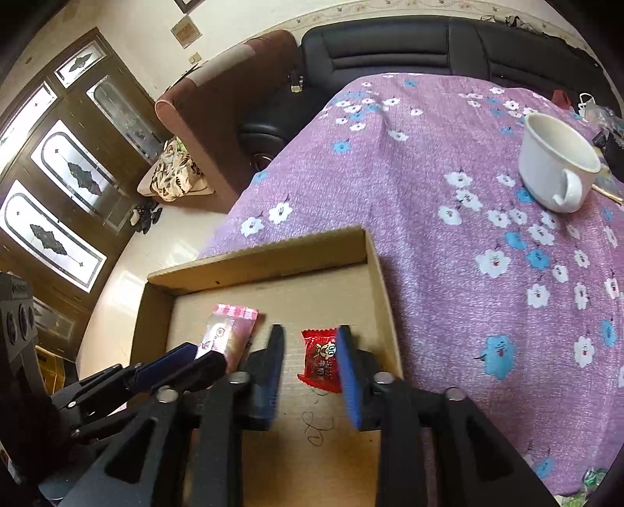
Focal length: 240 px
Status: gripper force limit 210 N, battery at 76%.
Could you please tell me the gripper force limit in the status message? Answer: The gripper force limit is 210 N.
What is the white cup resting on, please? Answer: The purple floral cloth
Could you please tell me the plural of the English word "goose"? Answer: The plural of "goose" is "geese".
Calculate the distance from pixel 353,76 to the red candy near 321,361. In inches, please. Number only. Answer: 52.4
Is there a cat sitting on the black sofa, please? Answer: No, there is no cat on the sofa.
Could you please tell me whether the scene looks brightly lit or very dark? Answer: The scene looks brightly lit.
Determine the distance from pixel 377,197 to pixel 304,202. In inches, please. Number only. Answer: 2.7
